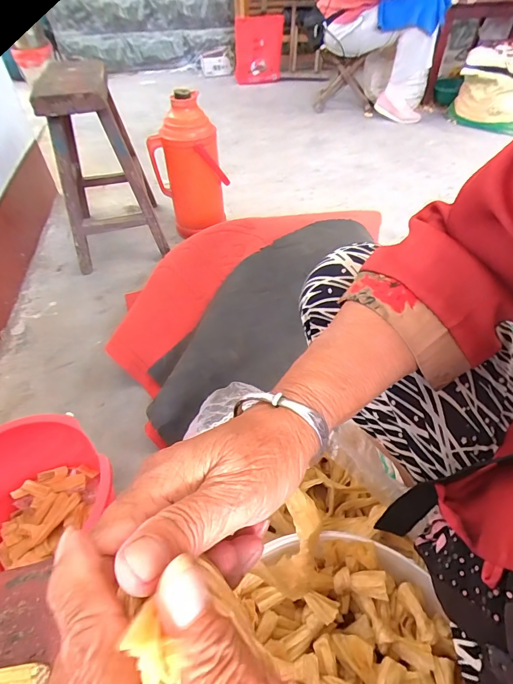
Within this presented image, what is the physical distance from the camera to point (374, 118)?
6.603 ft

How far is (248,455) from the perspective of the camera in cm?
16.1

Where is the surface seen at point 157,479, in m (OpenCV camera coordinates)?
(-0.041, 0.058, 0.154)

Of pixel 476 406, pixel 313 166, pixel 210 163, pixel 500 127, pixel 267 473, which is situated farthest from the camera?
pixel 500 127

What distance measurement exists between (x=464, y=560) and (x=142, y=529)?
0.260 m

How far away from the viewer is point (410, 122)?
6.613ft

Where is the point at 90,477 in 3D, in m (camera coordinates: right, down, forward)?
(-0.266, 0.217, 0.588)

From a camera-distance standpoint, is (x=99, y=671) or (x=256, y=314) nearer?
(x=99, y=671)

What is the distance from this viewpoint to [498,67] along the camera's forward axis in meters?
1.707

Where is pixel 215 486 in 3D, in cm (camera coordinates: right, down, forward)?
(-1.7, 5.9, 15.1)

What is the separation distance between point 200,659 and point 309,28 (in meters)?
2.501

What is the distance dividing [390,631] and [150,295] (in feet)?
2.164

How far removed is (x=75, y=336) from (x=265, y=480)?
34.27 inches

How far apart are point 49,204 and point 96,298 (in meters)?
0.539

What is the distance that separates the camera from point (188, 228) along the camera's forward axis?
1203 millimetres

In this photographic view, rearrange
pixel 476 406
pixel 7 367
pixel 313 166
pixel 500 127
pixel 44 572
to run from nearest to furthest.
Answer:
pixel 44 572
pixel 476 406
pixel 7 367
pixel 313 166
pixel 500 127

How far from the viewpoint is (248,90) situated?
7.929 ft

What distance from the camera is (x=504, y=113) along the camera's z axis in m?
1.740

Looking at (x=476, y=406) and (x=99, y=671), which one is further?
(x=476, y=406)

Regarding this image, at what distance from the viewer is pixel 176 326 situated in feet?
2.598

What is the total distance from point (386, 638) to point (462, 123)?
87.72 inches

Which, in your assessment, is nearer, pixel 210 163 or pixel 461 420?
pixel 461 420

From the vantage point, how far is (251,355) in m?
0.677
